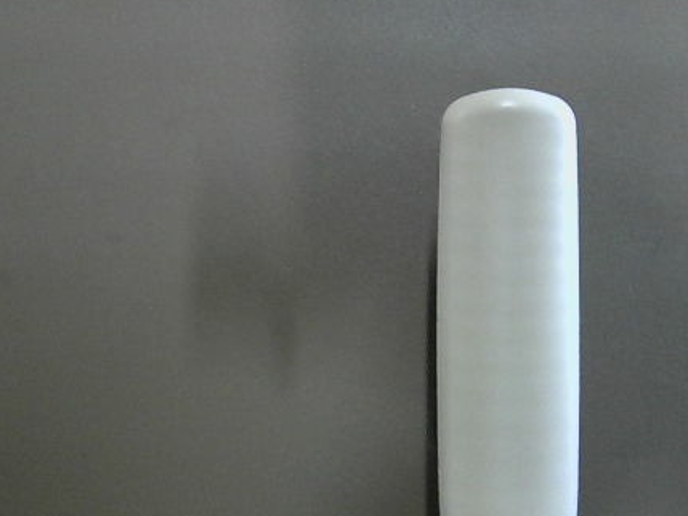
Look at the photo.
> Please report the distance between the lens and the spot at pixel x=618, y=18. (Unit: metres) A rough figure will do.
Maybe 0.26 m.
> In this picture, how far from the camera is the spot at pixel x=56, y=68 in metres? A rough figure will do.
0.29 m or so.
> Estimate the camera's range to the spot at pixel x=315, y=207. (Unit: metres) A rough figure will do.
Its depth is about 0.27 m.
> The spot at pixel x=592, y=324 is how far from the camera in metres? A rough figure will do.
The depth is 0.26 m.
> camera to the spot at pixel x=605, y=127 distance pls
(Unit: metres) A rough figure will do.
The spot at pixel x=605, y=127 sits about 0.26 m away.
